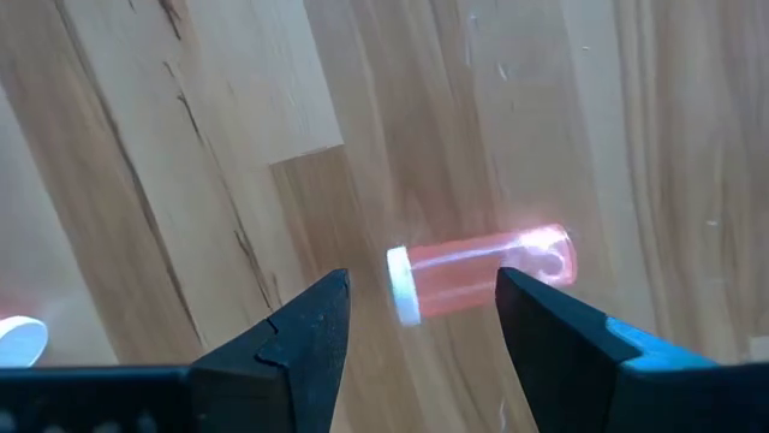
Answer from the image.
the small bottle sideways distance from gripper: Right by 22 mm.
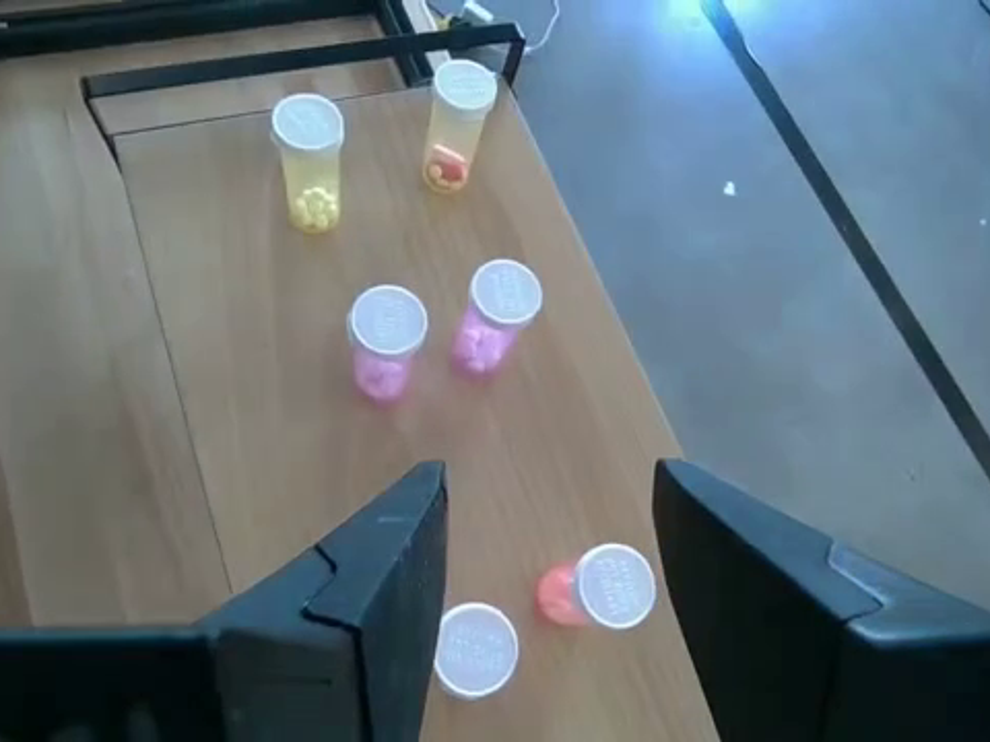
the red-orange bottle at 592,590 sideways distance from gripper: Right by 19 mm.
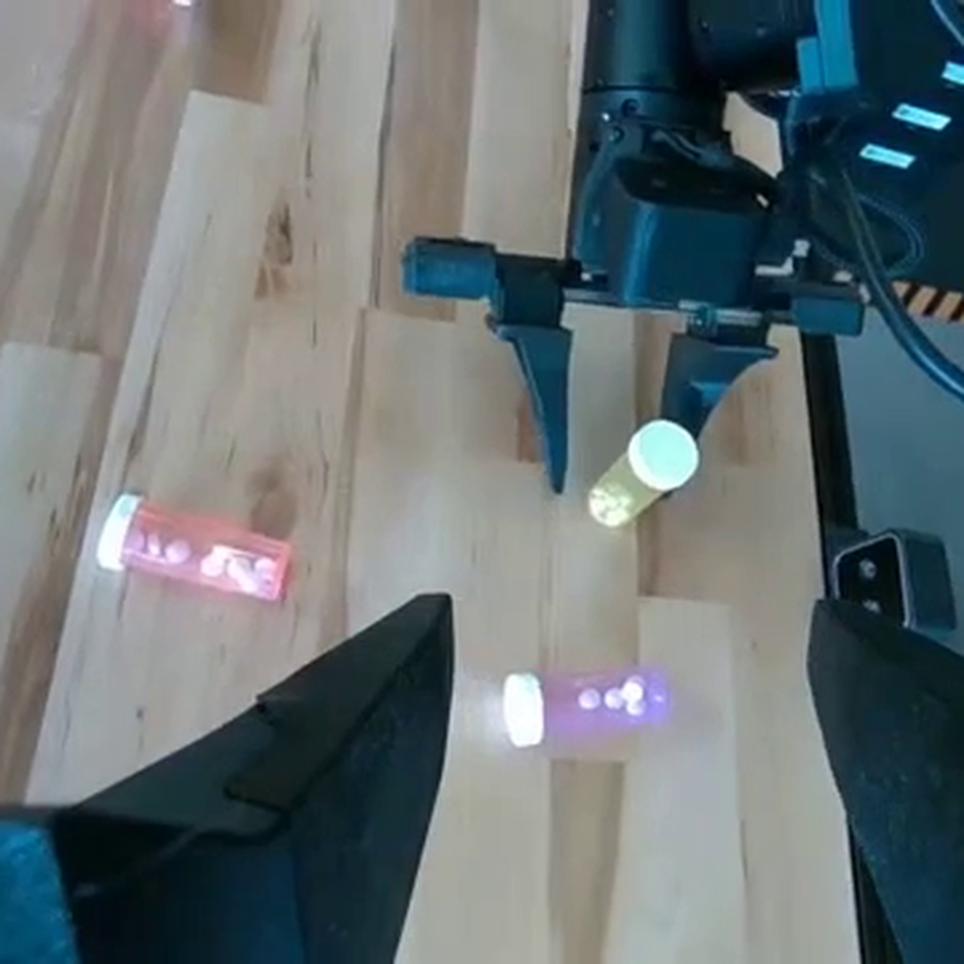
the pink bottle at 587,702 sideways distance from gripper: Left by 4 mm.
